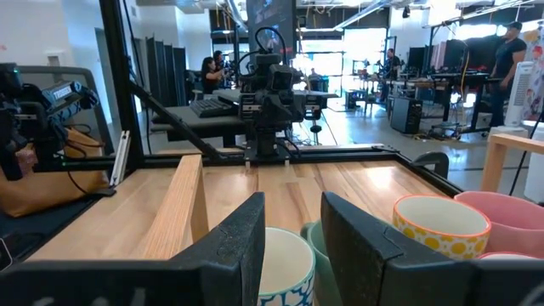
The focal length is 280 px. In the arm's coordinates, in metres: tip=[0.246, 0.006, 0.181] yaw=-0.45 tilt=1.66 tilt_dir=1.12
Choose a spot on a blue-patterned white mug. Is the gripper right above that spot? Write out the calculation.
Blue-patterned white mug: pixel (286, 289)
Going straight down, the gripper lands: below the picture
Gap right in the picture: about 0.000 m
Gap up in the picture: about 0.053 m
Picture right, in the arm's axes = (cos(yaw), sin(yaw)) = (cos(-0.45), sin(-0.45)) = (0.900, -0.435)
Picture up, in the arm's axes = (-sin(yaw), cos(yaw)) = (0.435, 0.900)
Move = gap right * picture right + gap up * picture up = 0.000 * (0.900, -0.435) + 0.053 * (0.435, 0.900) = (0.023, 0.048) m
Goal = tip + move = (0.246, 0.006) + (0.023, 0.048) = (0.269, 0.054) m
Length of the move = sqrt(0.023^2 + 0.048^2) = 0.053 m
Lined up (within 0.02 m)? 0.053 >= 0.02, so no
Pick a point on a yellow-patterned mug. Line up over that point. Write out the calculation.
Yellow-patterned mug: pixel (440, 222)
Going straight down, the gripper lands: below the picture
Gap right in the picture: about 0.174 m
Gap up in the picture: about 0.167 m
Picture right, in the arm's axes = (cos(yaw), sin(yaw)) = (cos(-0.45), sin(-0.45)) = (0.900, -0.435)
Picture up, in the arm's axes = (-sin(yaw), cos(yaw)) = (0.435, 0.900)
Move = gap right * picture right + gap up * picture up = 0.174 * (0.900, -0.435) + 0.167 * (0.435, 0.900) = (0.229, 0.075) m
Goal = tip + move = (0.246, 0.006) + (0.229, 0.075) = (0.475, 0.081) m
Length of the move = sqrt(0.229^2 + 0.075^2) = 0.241 m
Lined up before the move (within 0.02 m)? 0.241 >= 0.02, so no
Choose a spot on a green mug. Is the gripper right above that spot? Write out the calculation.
Green mug: pixel (327, 294)
Going straight down, the gripper lands: below the picture
Gap right in the picture: about 0.046 m
Gap up in the picture: about 0.126 m
Picture right, in the arm's axes = (cos(yaw), sin(yaw)) = (cos(-0.45), sin(-0.45)) = (0.900, -0.435)
Picture up, in the arm's axes = (-sin(yaw), cos(yaw)) = (0.435, 0.900)
Move = gap right * picture right + gap up * picture up = 0.046 * (0.900, -0.435) + 0.126 * (0.435, 0.900) = (0.096, 0.093) m
Goal = tip + move = (0.246, 0.006) + (0.096, 0.093) = (0.342, 0.099) m
Length of the move = sqrt(0.096^2 + 0.093^2) = 0.134 m
Lined up (within 0.02 m)? 0.134 >= 0.02, so no
